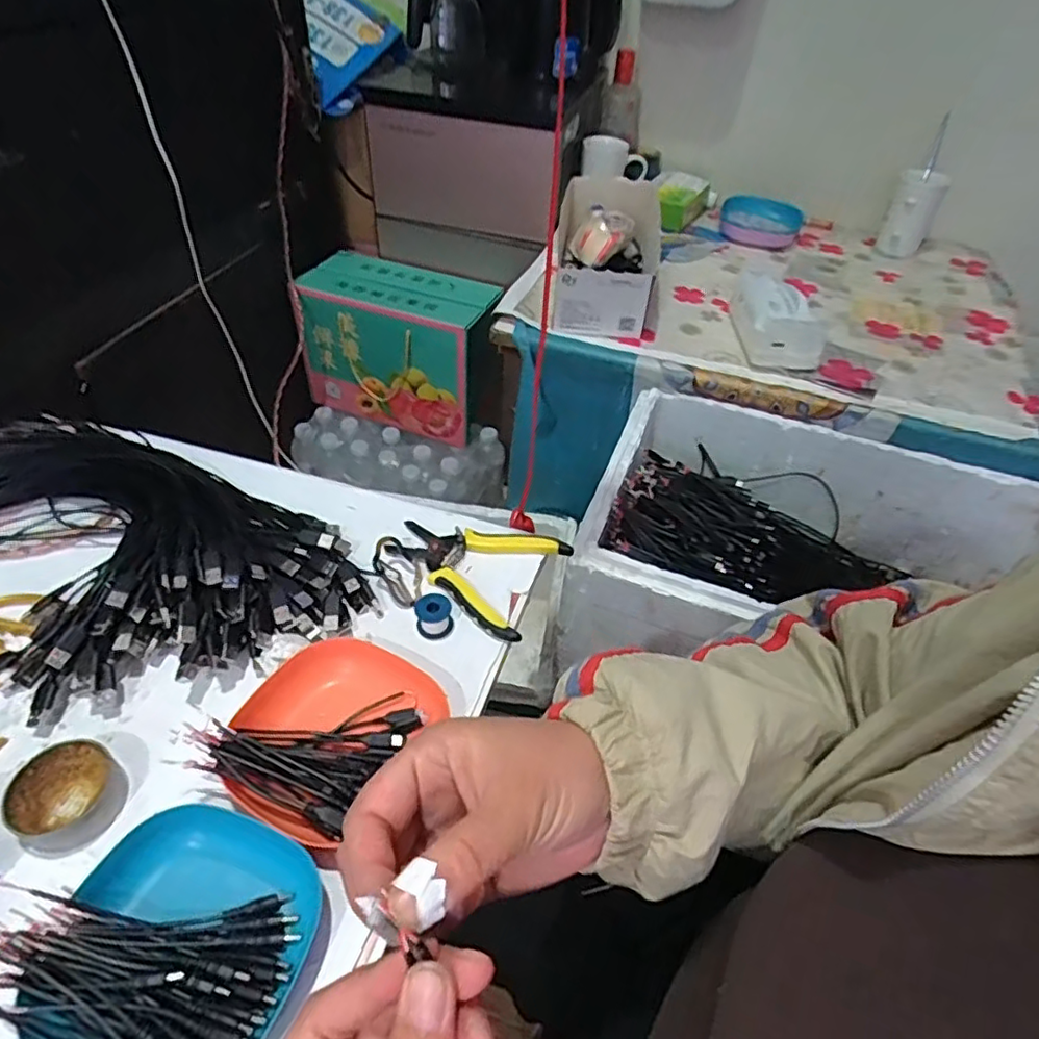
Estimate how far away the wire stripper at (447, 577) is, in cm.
59.9
